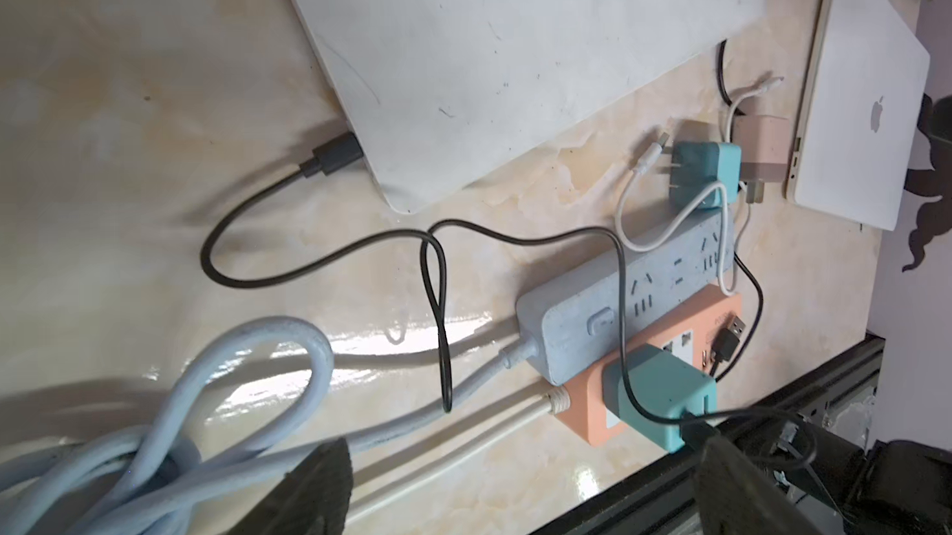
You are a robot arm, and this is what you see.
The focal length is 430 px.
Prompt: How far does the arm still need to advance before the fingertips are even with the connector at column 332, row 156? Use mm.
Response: approx. 95 mm

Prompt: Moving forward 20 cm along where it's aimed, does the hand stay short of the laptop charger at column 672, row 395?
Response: no

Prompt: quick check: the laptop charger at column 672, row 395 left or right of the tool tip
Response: right

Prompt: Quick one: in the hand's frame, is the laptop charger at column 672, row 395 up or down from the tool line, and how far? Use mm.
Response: 81 mm down

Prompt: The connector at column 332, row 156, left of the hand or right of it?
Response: left

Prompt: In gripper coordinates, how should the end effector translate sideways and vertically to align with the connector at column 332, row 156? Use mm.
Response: 69 mm left / 37 mm up

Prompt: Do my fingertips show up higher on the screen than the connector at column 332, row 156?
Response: no

